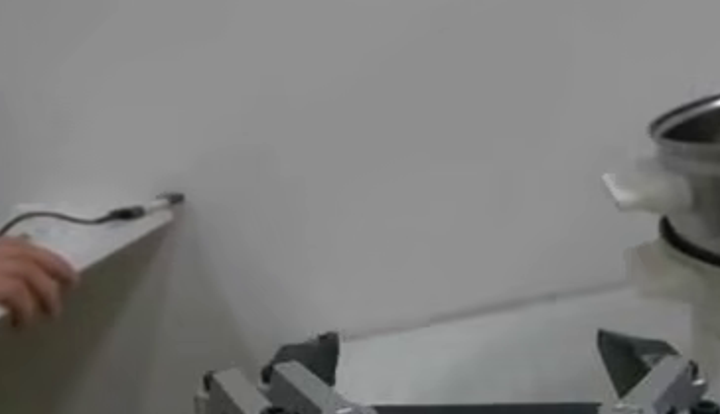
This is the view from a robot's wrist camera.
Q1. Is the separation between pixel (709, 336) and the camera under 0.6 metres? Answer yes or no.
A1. yes

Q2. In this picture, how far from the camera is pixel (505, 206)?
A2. 0.75 metres

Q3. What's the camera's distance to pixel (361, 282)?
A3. 0.80 metres

